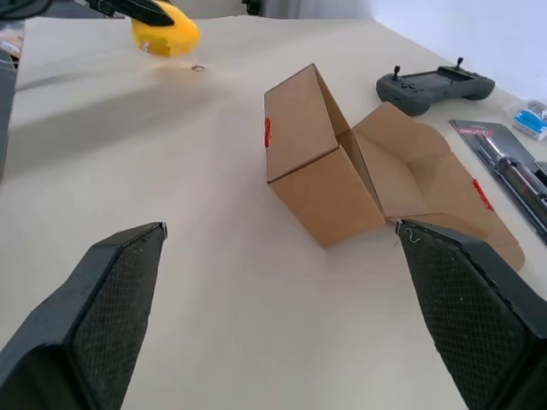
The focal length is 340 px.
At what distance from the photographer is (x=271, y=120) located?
0.921ft

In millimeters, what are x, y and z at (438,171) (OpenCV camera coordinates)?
(186, -35, 361)

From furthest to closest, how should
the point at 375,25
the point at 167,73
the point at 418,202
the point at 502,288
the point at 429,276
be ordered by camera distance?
the point at 375,25 > the point at 167,73 > the point at 418,202 > the point at 429,276 > the point at 502,288

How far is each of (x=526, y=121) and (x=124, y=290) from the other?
2.082 feet

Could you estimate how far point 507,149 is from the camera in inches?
18.04

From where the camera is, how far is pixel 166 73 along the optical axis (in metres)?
0.49

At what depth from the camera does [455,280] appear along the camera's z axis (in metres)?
0.07

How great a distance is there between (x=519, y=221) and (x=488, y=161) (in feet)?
0.38

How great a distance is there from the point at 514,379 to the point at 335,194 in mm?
184

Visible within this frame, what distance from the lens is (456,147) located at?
447 millimetres

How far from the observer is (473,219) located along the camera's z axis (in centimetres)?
29.7

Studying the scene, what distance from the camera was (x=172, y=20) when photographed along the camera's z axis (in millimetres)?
427

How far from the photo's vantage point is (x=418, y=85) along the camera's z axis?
1.649 ft

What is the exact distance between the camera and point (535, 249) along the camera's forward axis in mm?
314

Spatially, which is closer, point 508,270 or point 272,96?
point 508,270

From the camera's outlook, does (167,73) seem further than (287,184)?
Yes

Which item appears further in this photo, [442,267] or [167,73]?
[167,73]

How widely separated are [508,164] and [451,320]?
0.42 metres

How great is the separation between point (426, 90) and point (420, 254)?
481 millimetres

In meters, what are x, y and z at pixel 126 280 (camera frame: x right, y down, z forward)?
(-0.031, 0.017, 0.074)

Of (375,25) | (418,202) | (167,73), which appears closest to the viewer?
(418,202)

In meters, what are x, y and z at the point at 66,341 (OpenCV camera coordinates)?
(-0.032, 0.022, 0.053)

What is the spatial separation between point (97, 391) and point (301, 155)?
192 millimetres
